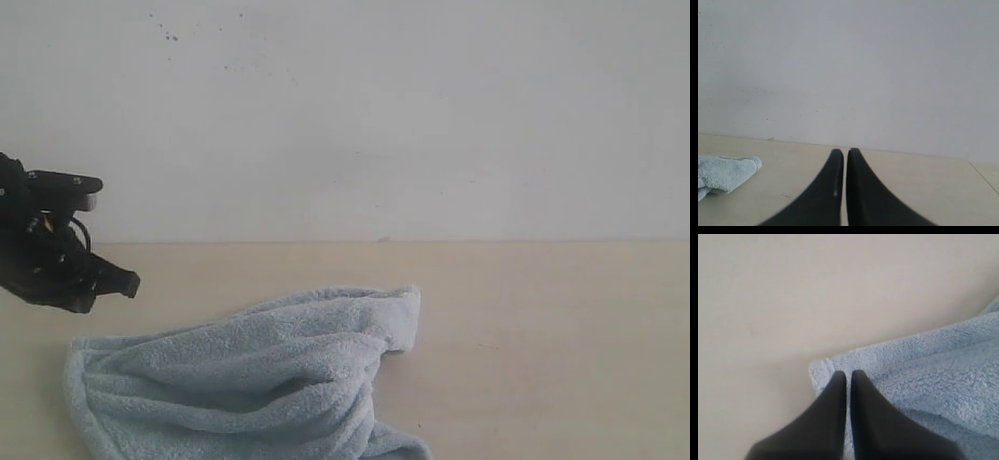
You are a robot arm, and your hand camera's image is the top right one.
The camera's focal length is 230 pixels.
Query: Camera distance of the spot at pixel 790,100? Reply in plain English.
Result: The camera is 689 mm from the spot at pixel 790,100.
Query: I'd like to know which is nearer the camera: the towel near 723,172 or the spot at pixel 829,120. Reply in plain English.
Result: The towel near 723,172, I think.
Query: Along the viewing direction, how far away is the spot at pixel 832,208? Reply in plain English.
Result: It's about 67 mm away.
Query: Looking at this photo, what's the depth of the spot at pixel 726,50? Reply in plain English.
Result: I'd estimate 650 mm.
